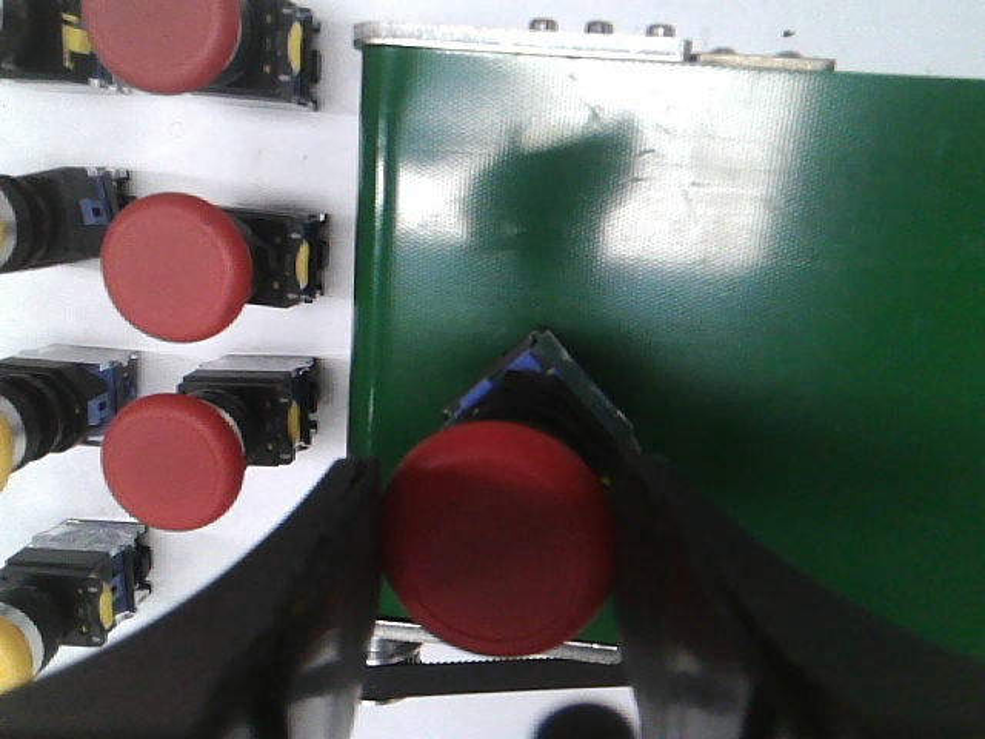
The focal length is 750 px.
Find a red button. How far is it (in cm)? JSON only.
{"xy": [497, 516], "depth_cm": 11.5}
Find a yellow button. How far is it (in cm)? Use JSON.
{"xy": [16, 650], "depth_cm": 21.6}
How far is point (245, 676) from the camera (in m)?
0.065
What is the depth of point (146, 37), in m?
0.181
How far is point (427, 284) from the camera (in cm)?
19.0
